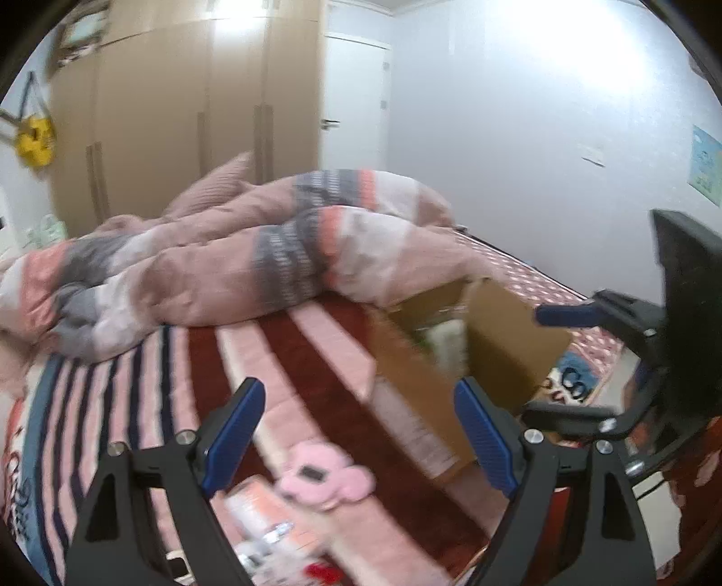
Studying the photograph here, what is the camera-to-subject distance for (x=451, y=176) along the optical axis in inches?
87.14

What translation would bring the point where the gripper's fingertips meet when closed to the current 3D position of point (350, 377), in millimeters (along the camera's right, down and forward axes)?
(-14, 75, 280)

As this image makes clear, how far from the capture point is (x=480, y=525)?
0.23m

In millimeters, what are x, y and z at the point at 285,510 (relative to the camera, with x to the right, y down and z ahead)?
(-82, 227, 234)

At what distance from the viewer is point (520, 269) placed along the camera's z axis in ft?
2.46

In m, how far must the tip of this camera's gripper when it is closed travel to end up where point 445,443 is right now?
0.16

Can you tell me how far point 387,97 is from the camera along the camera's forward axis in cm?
239.7

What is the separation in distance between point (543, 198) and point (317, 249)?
1879 millimetres

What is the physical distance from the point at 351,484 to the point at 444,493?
0.12 m

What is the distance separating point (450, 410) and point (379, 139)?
3.15 meters

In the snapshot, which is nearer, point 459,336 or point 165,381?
point 459,336

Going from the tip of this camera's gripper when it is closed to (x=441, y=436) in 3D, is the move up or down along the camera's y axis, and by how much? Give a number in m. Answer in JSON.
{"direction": "down", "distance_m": 0.088}

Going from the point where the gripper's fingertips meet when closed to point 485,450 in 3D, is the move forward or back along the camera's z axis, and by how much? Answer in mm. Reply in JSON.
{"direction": "back", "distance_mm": 45}

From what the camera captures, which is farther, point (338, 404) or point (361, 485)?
point (338, 404)

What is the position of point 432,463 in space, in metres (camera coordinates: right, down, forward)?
(0.080, 0.174, 0.260)

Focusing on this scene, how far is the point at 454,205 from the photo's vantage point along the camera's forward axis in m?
2.31

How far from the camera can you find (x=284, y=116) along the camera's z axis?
1631mm

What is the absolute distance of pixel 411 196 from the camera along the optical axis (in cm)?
73.6

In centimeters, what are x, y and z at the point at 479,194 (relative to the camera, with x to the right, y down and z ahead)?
(100.8, -93.2, 203.6)

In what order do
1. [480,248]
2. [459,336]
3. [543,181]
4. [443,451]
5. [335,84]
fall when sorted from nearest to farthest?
[443,451] → [459,336] → [480,248] → [543,181] → [335,84]

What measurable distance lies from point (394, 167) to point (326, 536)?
313.0cm

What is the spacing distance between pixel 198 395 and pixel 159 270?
30.2cm

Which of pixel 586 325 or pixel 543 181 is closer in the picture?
pixel 586 325

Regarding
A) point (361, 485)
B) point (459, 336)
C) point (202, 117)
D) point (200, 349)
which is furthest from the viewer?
point (202, 117)

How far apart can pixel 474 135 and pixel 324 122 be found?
1.42m

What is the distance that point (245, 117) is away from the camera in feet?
4.87

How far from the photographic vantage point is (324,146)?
2414 mm
